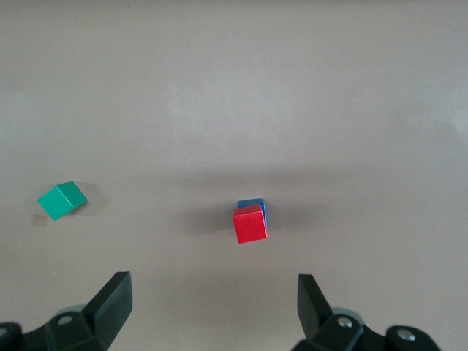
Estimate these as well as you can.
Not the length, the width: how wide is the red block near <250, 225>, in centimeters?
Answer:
5.0
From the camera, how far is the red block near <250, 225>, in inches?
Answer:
18.1
